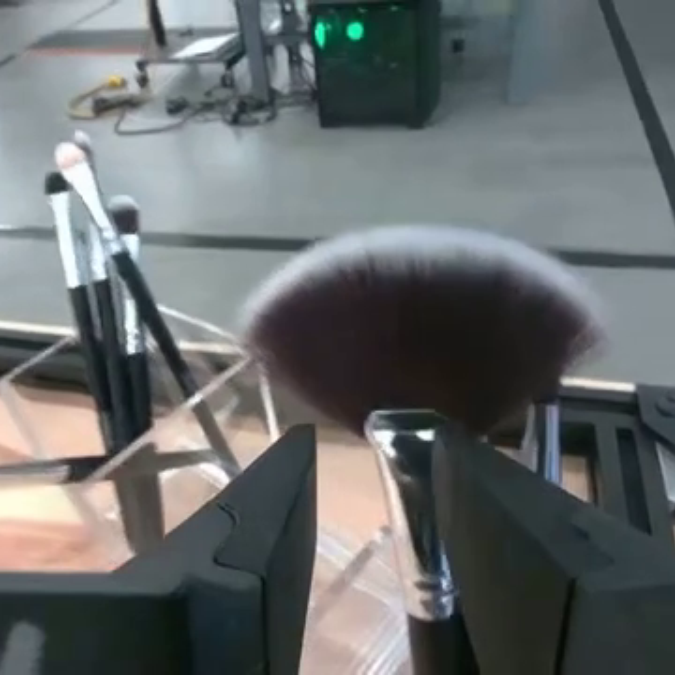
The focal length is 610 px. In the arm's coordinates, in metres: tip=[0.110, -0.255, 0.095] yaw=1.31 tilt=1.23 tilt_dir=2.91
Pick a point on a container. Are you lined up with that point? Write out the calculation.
Container: pixel (207, 430)
Where the gripper would land, going straight down: (375, 455)
Gap right in the image ≈ -0.047 m
Gap up in the image ≈ 0.048 m
Image right, in the arm's axes = (cos(yaw), sin(yaw)) = (cos(1.31), sin(1.31)) = (0.258, 0.966)
Image up, in the arm's axes = (-sin(yaw), cos(yaw)) = (-0.966, 0.258)
Move = gap right × image right + gap up × image up = -0.047 × (0.258, 0.966) + 0.048 × (-0.966, 0.258) = (-0.058, -0.033) m
New position = tip + move = (0.110, -0.255) + (-0.058, -0.033) = (0.052, -0.288) m
Length of the move = √((-0.058)² + (-0.033)²) = 0.067 m
Lined up (within 0.02 m)? 0.067 ≥ 0.02, so no
